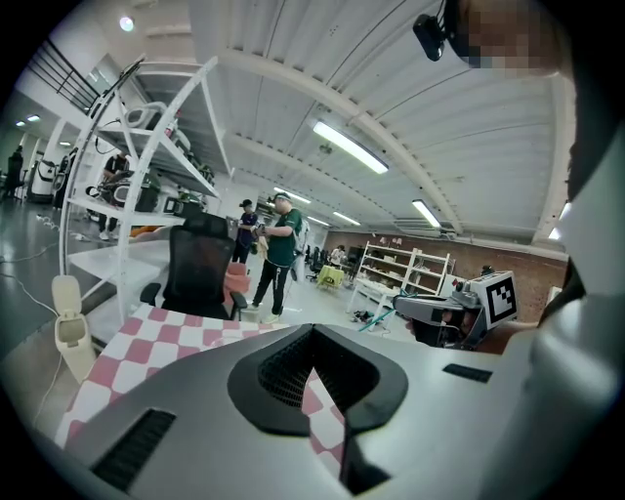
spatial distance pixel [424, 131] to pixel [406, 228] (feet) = 11.1
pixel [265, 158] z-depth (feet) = 10.7
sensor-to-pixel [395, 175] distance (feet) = 8.0
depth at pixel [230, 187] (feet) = 16.1
